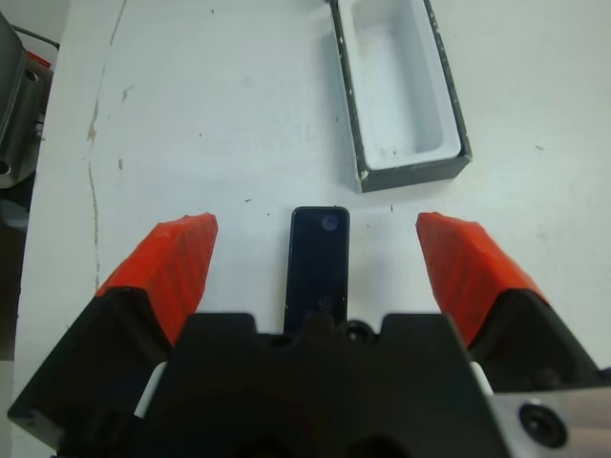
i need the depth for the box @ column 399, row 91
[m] 0.151 metres
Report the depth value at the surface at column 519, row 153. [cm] 13.9 centimetres
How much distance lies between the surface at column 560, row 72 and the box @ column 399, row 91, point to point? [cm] 8.3 centimetres
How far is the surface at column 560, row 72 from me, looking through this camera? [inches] 5.6 inches
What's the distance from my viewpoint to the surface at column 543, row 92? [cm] 14.2 centimetres
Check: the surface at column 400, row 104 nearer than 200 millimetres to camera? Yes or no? yes
